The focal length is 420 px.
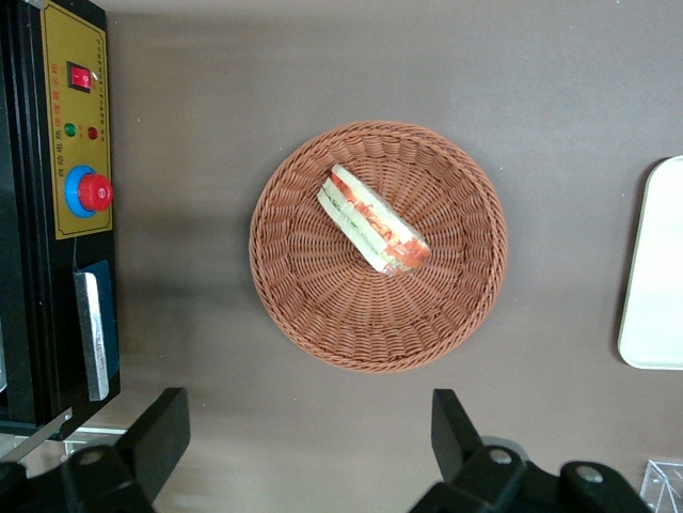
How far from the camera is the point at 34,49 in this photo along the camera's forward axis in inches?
14.79

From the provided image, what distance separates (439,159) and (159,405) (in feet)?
1.298

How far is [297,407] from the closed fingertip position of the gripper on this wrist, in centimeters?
46.1

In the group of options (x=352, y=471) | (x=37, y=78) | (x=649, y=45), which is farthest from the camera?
(x=352, y=471)

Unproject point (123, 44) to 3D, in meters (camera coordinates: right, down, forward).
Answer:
(-0.264, -0.260, 0.491)

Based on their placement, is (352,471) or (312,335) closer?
(312,335)

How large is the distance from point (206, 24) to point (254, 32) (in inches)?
2.27

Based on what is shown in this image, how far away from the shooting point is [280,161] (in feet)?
1.678

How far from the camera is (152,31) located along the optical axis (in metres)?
0.486

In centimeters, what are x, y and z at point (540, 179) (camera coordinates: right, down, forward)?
(23.5, -10.0, 49.4)

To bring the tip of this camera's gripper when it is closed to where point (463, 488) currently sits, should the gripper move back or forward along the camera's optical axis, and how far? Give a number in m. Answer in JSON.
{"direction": "back", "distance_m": 0.075}

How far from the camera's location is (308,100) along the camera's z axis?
492 mm

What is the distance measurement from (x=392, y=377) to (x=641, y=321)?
0.328 m

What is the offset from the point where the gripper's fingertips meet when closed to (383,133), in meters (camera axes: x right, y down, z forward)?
(0.054, -0.190, 0.277)

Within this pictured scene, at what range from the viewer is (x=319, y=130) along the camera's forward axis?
1.637 ft

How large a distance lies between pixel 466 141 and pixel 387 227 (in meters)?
0.173

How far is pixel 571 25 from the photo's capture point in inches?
17.87

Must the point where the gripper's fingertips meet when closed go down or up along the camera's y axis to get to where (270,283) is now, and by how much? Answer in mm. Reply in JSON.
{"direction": "up", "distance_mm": 26}

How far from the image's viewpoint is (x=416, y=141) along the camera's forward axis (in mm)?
441

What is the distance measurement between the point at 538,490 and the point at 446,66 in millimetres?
471

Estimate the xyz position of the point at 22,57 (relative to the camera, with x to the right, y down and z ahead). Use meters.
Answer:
(-0.286, -0.182, 0.368)

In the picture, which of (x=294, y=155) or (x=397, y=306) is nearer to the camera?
(x=294, y=155)

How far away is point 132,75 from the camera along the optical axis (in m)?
0.499

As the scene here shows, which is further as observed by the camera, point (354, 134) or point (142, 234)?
point (142, 234)

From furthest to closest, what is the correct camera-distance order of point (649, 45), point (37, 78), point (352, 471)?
point (352, 471)
point (649, 45)
point (37, 78)

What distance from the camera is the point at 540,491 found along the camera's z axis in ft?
0.325

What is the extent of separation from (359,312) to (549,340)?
25.3cm
